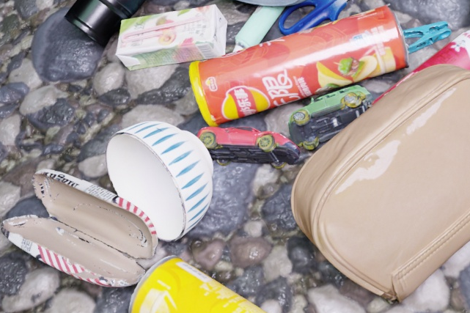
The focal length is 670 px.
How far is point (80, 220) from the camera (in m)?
0.624
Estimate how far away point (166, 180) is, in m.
0.621
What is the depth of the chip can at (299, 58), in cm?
69.1
